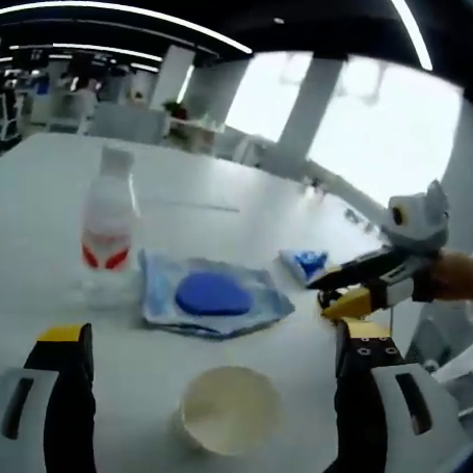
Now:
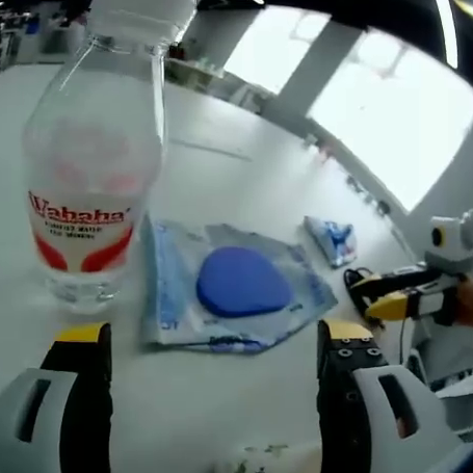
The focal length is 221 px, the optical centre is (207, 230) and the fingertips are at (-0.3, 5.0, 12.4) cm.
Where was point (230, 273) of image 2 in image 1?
[201, 289]
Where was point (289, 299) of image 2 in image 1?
[251, 307]
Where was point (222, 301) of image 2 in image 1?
[193, 304]
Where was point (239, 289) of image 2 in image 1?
[207, 298]
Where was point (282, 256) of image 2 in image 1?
[246, 278]
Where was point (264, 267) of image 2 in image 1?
[229, 285]
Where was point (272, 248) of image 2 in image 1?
[237, 273]
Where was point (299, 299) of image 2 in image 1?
[260, 307]
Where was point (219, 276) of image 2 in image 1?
[192, 290]
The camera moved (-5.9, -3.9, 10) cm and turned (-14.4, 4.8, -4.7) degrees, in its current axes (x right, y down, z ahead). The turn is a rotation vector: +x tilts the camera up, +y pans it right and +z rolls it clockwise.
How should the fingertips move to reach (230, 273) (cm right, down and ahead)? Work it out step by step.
Same point in image 1: (201, 289)
Lens distortion: small
With the camera's turn undone = (201, 289) rotated by (14.4, -4.8, 4.7) degrees = (180, 231)
Parallax in x = 180 - 230 = -50 px
Pixels from centre = 180 - 207 = -27 px
Depth = (focal length * move right - pixels from centre * move ahead) / parallax = (221 * (-5.9) - (-27) * 10) / (-50) = (-1303.9 - (-270)) / (-50) = -1033.9 / (-50) = 20.7 cm
Right of the camera = (x - centre x) * depth / focal length = (230 - 207) * 20.7 / 221 = 2.2 cm
Down from the camera = (y - centre y) * depth / focal length = (273 - 230) * 20.7 / 221 = 4.0 cm
Offset = (right, down, depth) - fingertips = (2.2, 4.0, 20.7) - (-0.3, 5.0, 12.4) = (2.5, -1.0, 8.3) cm
Would closing now pinch that exact spot? no
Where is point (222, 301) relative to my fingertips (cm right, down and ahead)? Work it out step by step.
Same point in image 1: (193, 304)
Lens distortion: small
With the camera's turn undone = (193, 304) rotated by (14.4, -4.8, 4.7) degrees = (172, 244)
Parallax in y = 244 - 301 = -57 px
Pixels from centre = 244 - 230 = 14 px
Depth = (focal length * move down - pixels from centre * move ahead) / parallax = (221 * (-3.9) - 14 * 10) / (-57) = (-861.9 - 140) / (-57) = -1001.9 / (-57) = 17.6 cm
Right of the camera: about 1.3 cm
Down from the camera: about 5.8 cm
Offset = (right, down, depth) - fingertips = (1.3, 5.8, 17.6) - (-0.3, 5.0, 12.4) = (1.6, 0.8, 5.2) cm
Would closing now pinch that exact spot? no
